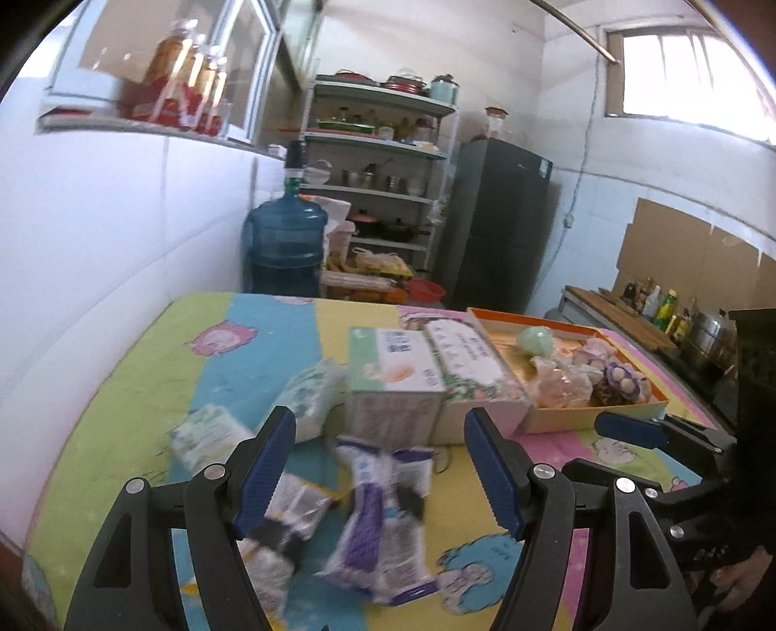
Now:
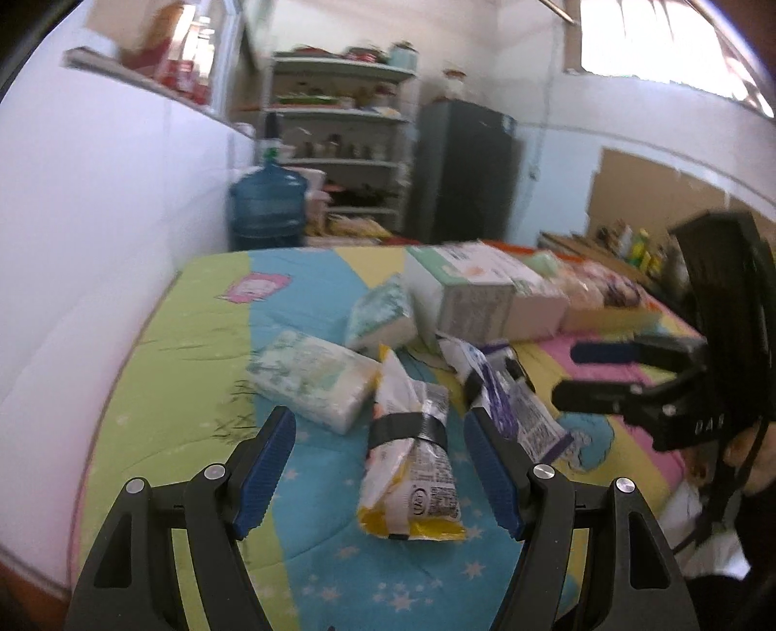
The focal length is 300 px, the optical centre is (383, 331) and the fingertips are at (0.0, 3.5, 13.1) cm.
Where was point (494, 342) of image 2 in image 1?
[417, 449]
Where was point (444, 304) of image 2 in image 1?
[354, 408]
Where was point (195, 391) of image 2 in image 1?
[135, 437]
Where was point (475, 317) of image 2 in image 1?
[393, 422]
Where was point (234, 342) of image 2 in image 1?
[178, 398]
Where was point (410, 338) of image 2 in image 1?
[313, 436]
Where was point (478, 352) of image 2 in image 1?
[375, 467]
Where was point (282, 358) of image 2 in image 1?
[193, 431]
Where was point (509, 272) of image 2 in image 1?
[456, 368]
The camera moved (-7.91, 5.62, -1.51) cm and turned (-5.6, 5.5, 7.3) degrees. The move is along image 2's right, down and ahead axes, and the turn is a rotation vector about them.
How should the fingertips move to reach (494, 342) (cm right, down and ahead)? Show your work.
Match in image 1: (417, 449)
Lens distortion: small
Corrected for the turn = (417, 449) rotated by (5.6, -5.5, -7.3) degrees = (400, 412)
Shift in x = 400 - 494 = -94 px
Pixels from centre = 400 - 383 = 17 px
Depth = (focal length × move right - pixels from centre × move ahead) / shift = (300 × (-7.91) - 17 × (-1.51)) / (-94) = (-2373 - (-25.67)) / (-94) = -2347.33 / (-94) = 25.0 cm
Right of the camera ≈ 9.8 cm
Down from the camera ≈ 1.0 cm
Offset = (right, down, depth) - fingertips = (9.8, 1.0, 25.0) - (0.0, 3.5, 13.1) = (9.8, -2.5, 11.9) cm
If I closed now, would that point be between the fingertips? no
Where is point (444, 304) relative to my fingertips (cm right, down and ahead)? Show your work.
Match in image 1: (354, 408)
Lens distortion: small
Corrected for the turn = (354, 408) rotated by (5.6, -5.5, -7.3) degrees = (334, 383)
Shift in x = 334 - 444 = -110 px
Pixels from centre = 334 - 383 = -49 px
Depth = (focal length × move right - pixels from centre × move ahead) / shift = (300 × (-7.91) - (-49) × (-1.51)) / (-110) = (-2373 - 73.99) / (-110) = -2446.99 / (-110) = 22.2 cm
Right of the camera ≈ 4.7 cm
Down from the camera ≈ -2.1 cm
Offset = (right, down, depth) - fingertips = (4.7, -2.1, 22.2) - (0.0, 3.5, 13.1) = (4.7, -5.6, 9.1) cm
If I closed now, would that point be between the fingertips? no
